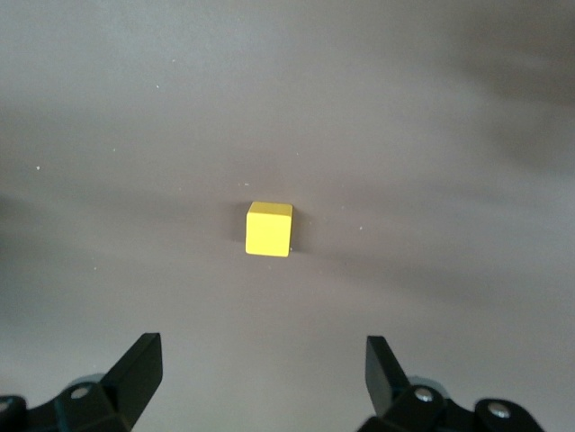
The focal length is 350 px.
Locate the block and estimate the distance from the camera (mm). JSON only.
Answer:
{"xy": [268, 229], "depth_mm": 390}

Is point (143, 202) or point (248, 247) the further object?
point (143, 202)

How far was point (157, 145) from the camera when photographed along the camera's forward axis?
422 millimetres

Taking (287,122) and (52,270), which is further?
(52,270)

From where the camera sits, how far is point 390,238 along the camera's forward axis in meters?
0.438

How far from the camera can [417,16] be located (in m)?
0.362

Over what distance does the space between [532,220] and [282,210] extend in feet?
1.001

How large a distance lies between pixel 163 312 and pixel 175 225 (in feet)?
0.448

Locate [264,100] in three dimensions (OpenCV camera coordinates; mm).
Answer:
(-27, -132, 398)

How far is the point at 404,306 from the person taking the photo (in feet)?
1.527

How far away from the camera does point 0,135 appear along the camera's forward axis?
0.432 meters

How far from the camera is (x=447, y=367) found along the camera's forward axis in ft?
1.607

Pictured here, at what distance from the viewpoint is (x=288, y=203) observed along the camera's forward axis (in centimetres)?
43.3

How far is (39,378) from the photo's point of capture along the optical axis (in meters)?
0.549

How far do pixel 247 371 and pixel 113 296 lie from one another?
0.221 m

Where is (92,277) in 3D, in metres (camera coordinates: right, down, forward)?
(-0.273, 0.086, 0.486)

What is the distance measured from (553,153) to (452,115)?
0.127 meters

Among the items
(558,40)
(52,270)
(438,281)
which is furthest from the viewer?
(52,270)
